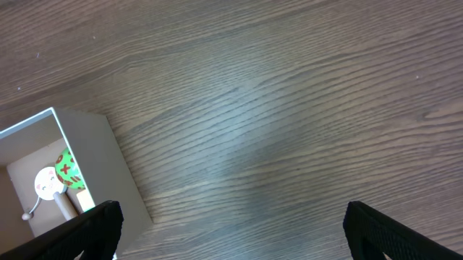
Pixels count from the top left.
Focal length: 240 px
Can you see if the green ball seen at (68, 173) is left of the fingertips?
Yes.
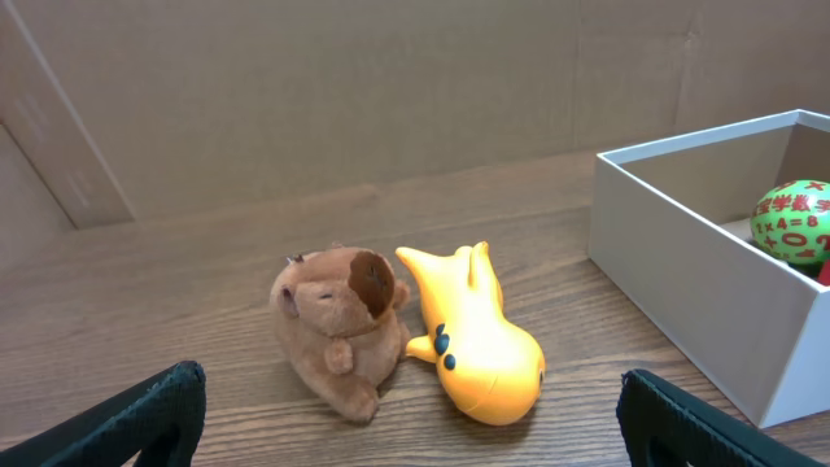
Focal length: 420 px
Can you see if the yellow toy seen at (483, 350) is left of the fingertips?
No.
